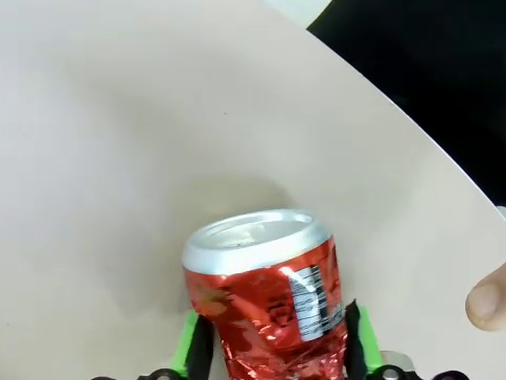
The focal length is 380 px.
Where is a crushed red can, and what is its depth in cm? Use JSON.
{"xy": [262, 277], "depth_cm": 11.1}
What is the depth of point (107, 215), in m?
0.138
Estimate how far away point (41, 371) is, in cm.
14.1
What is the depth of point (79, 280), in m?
0.139
